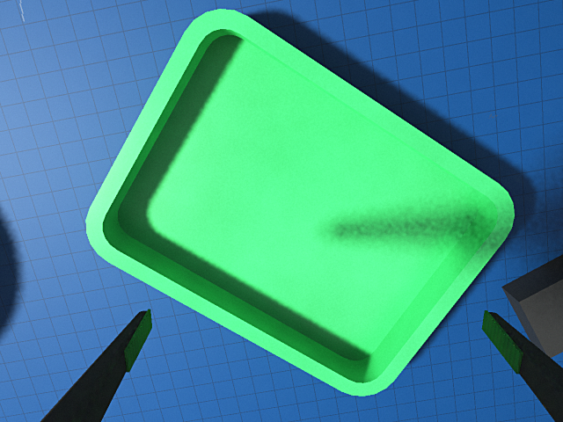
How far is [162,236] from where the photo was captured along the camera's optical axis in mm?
202

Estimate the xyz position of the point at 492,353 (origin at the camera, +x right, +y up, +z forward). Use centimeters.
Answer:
(10.2, -6.9, 22.0)

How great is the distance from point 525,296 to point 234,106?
5.83 inches

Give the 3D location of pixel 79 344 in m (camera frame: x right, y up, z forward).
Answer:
(-0.097, -0.064, 0.219)

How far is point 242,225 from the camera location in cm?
20.1

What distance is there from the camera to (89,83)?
188 mm

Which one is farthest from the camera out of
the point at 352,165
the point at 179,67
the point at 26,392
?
the point at 26,392

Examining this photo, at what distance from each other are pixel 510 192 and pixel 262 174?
10.9 cm

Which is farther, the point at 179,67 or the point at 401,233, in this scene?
the point at 401,233

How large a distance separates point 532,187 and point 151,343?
7.40 inches

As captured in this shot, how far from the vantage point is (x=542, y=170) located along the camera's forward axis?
19.8 centimetres

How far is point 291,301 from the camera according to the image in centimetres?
21.0

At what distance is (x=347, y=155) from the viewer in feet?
0.633

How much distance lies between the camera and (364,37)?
7.25 inches

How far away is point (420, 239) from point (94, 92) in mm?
153

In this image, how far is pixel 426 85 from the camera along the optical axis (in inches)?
7.44

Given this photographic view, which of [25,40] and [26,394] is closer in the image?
[25,40]
